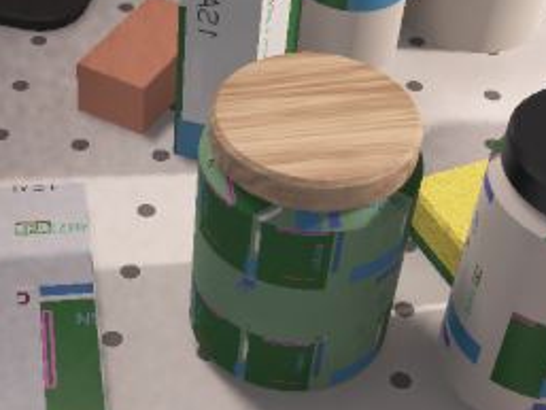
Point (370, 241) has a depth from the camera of 451 mm.
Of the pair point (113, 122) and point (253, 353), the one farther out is point (113, 122).
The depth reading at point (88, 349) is 500 mm.
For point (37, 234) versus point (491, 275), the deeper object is point (37, 234).
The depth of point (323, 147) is 443 mm.
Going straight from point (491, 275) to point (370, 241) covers 49 mm.
